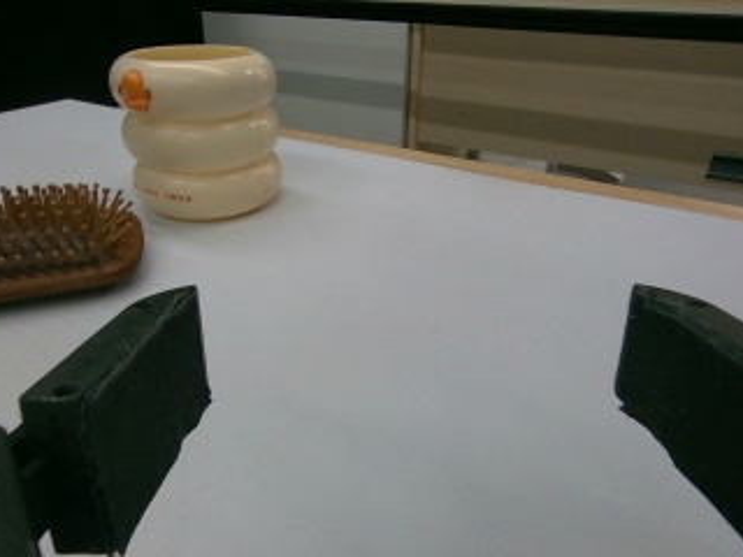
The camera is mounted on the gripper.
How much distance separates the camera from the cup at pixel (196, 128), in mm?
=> Roughly 301 mm from the viewpoint.
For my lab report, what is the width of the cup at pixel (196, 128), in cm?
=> Probably around 9.6 cm.
